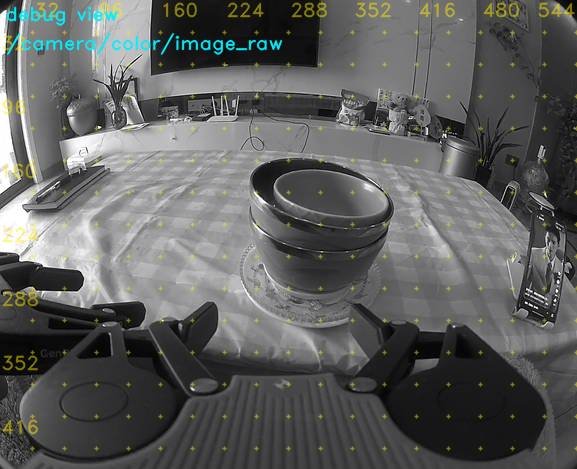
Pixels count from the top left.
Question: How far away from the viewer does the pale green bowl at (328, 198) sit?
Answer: 0.261 m

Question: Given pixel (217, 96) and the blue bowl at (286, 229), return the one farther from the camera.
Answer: pixel (217, 96)

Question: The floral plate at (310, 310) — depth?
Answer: 0.247 m

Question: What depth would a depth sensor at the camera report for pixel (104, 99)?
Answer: 1.743 m

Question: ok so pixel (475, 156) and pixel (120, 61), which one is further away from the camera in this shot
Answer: pixel (120, 61)

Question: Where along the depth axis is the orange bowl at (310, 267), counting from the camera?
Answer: 0.209 m

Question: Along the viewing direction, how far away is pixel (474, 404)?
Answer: 0.041 m

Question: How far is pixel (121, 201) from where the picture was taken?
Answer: 0.449 m

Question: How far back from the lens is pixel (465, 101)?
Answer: 1.511 m

